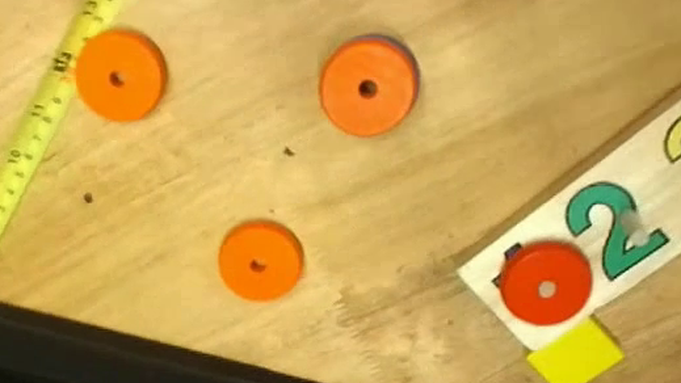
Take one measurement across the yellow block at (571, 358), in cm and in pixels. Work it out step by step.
Real size ~ 3.3 cm
Edge pixels: (544, 377), (607, 335)
Apparent size = sqrt((607 - 544)**2 + (377 - 335)**2) = 76 px
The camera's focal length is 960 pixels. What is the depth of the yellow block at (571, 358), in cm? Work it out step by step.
Depth = focal length * real size / apparent size = 960 * 3.3 / 76 = 41.7 cm
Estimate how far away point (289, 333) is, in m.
0.45
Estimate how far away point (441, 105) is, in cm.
39.0
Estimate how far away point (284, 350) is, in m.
0.46
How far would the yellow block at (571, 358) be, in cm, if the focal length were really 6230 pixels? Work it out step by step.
Depth = focal length * real size / apparent size = 6230 * 3.3 / 76 = 270.5 cm
